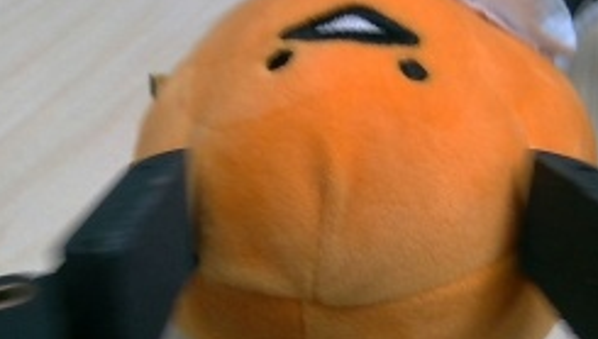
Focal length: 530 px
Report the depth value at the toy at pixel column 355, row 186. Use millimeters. 82
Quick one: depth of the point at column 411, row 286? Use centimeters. 8.3
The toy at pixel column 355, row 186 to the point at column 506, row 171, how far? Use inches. 1.1
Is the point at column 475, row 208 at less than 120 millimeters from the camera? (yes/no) yes
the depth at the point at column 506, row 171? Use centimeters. 9.0
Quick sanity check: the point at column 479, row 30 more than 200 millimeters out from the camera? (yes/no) no
